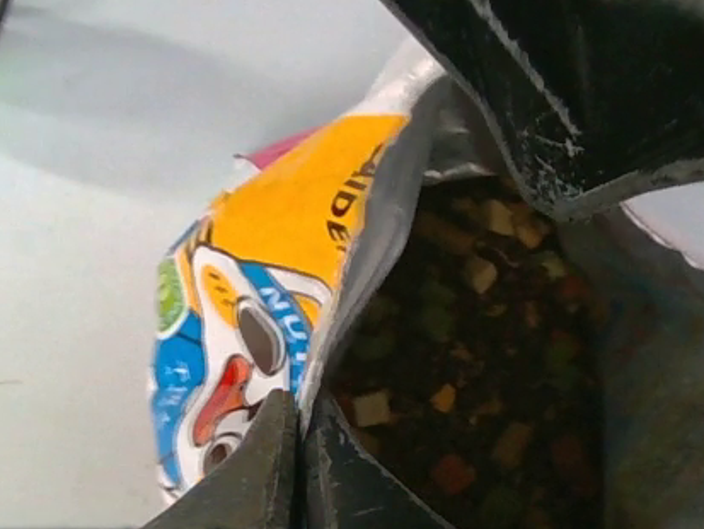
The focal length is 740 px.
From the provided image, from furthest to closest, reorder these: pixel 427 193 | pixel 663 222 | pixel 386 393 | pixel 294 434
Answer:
pixel 663 222 > pixel 427 193 > pixel 386 393 > pixel 294 434

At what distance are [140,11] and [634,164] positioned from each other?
392 mm

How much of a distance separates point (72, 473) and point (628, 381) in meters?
0.28

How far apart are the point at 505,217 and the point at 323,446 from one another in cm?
20.8

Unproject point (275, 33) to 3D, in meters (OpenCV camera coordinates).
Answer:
(-0.047, -0.139, 0.452)

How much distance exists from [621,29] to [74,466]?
366 mm

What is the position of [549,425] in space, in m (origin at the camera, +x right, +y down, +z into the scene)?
(0.075, 0.062, 0.282)

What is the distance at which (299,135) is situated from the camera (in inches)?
17.25

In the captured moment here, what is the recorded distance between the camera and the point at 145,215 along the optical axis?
0.41 meters

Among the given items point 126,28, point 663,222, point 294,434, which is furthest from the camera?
point 663,222

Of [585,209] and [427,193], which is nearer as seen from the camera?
[585,209]

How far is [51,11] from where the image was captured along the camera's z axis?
0.43m

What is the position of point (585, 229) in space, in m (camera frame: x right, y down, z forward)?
(0.087, -0.013, 0.285)

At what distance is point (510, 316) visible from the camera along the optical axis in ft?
0.96

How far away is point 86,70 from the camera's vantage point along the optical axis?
1.391ft

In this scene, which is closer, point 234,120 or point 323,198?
point 323,198

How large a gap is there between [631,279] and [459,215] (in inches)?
2.68

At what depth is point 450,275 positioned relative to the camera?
29.1cm

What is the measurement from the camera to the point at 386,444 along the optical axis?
0.874 ft

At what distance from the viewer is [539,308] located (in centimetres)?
29.8

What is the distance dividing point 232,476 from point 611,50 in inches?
2.90

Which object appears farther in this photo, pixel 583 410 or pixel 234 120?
pixel 234 120

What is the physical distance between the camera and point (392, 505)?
0.283 ft
